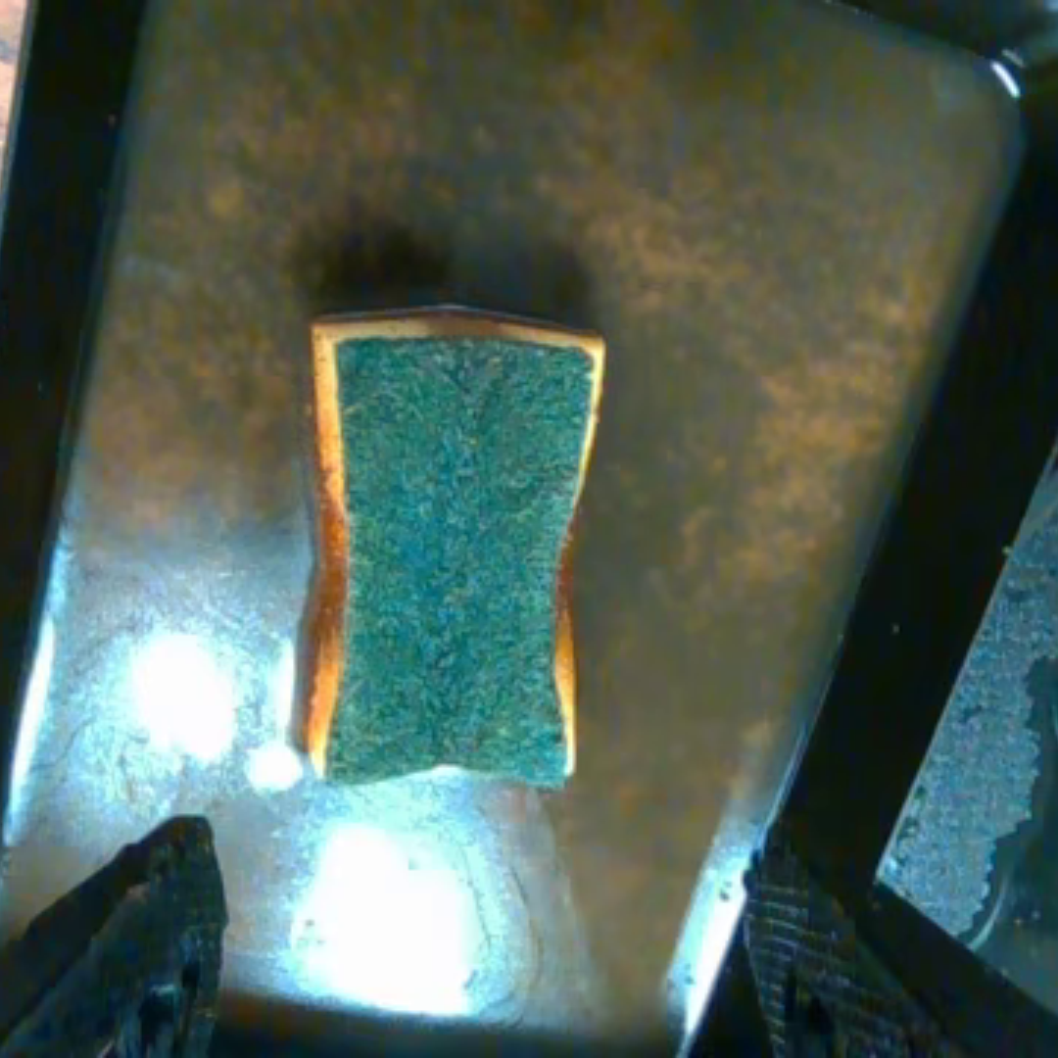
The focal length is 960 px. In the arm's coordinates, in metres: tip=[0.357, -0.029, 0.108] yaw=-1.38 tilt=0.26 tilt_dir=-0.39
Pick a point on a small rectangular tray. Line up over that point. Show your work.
Small rectangular tray: pixel (24, 442)
Where the gripper would land: (414, 603)
Gap right in the picture ≈ -0.070 m
Gap up in the picture ≈ 0.029 m
Picture right, in the arm's axes = (cos(yaw), sin(yaw)) = (cos(-1.38), sin(-1.38)) = (0.190, -0.982)
Picture up, in the arm's axes = (-sin(yaw), cos(yaw)) = (0.982, 0.190)
Move = gap right × picture right + gap up × picture up = -0.070 × (0.190, -0.982) + 0.029 × (0.982, 0.190) = (0.015, 0.074) m
New position = tip + move = (0.357, -0.029) + (0.015, 0.074) = (0.372, 0.045) m
Length of the move = √(0.015² + 0.074²) = 0.076 m
Lined up to begin with (within 0.02 m)? 0.076 ≥ 0.02, so no
